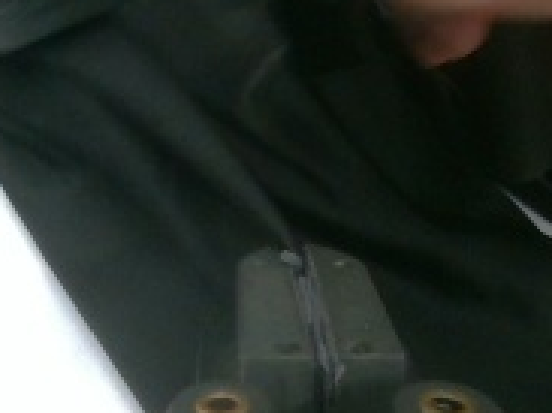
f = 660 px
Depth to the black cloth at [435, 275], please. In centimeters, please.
About 19.0 cm from the camera.
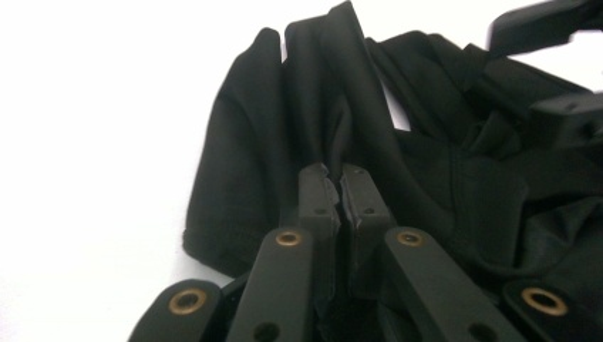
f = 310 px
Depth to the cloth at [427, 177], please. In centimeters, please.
About 16.8 cm from the camera.
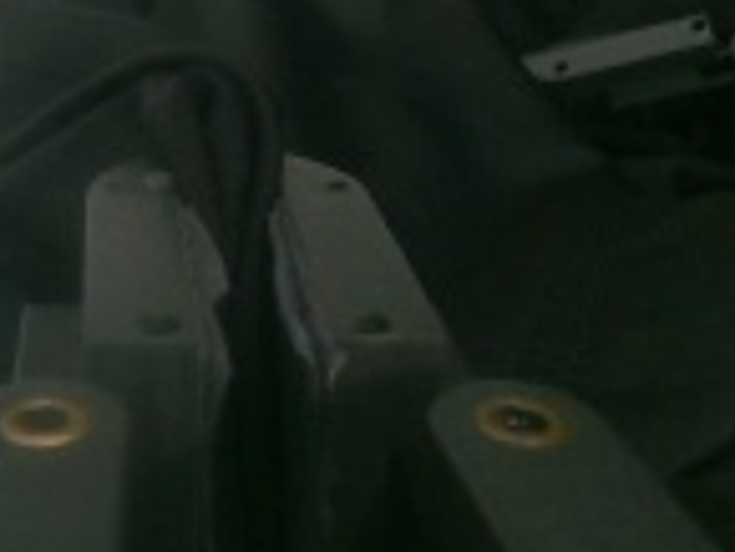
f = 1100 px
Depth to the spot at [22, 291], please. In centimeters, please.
About 16.2 cm from the camera.
